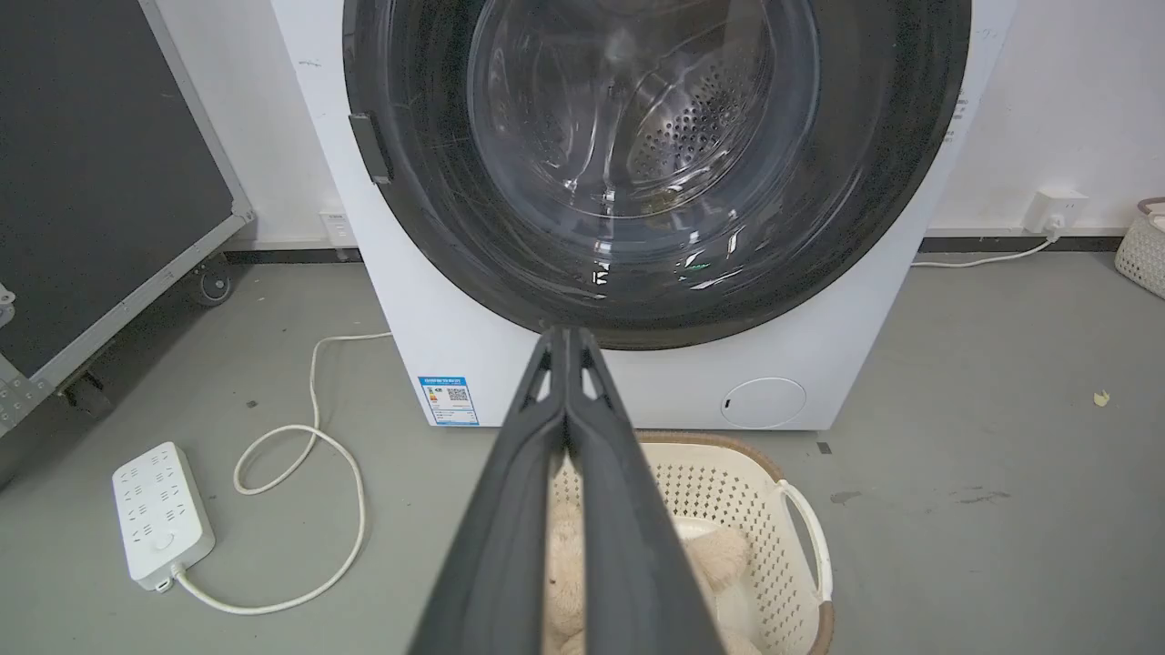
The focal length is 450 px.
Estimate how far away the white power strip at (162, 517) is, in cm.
60.4
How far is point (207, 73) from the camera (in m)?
0.884
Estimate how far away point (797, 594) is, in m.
0.400
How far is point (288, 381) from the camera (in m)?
0.832
